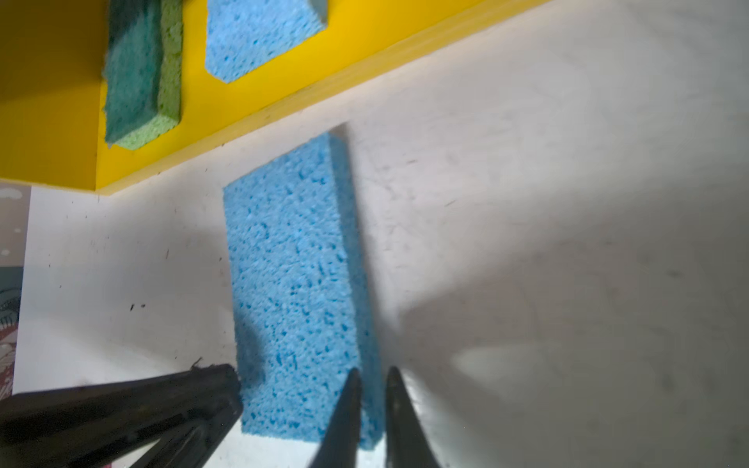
Locate the green sponge at <144, 55> first; is the light blue sponge at <302, 314> on its left or right side in the image? right
As the frame is displayed, does the light blue sponge at <302, 314> sit down or up from the green sponge at <144, 55>? down
Moving the gripper 6cm ahead, are its fingertips carried past the light blue sponge at <302, 314>? (Y/N) Y.
The green sponge at <144, 55> stays put; to reach it, must the light blue sponge at <302, 314> move farther from the camera or closer to it? farther
